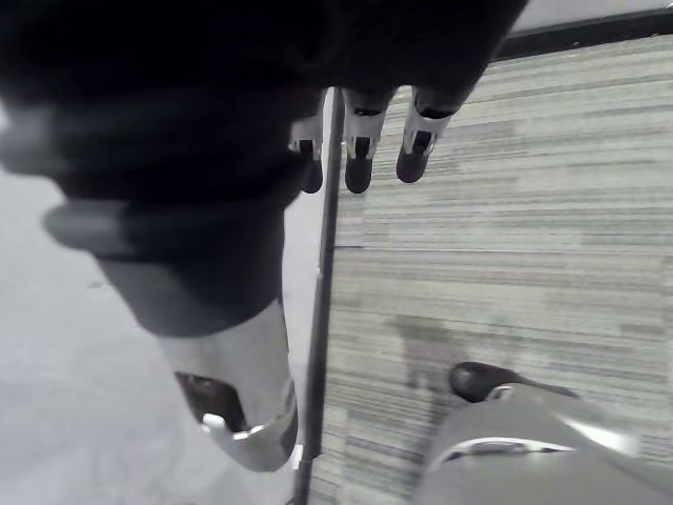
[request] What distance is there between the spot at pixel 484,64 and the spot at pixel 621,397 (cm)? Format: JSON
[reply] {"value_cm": 63}
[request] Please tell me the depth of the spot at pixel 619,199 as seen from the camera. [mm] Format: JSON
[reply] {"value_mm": 528}
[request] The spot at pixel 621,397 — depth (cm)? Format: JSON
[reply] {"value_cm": 48}
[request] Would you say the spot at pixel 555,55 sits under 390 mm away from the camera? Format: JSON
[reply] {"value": false}
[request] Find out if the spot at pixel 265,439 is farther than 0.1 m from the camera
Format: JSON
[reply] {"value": false}
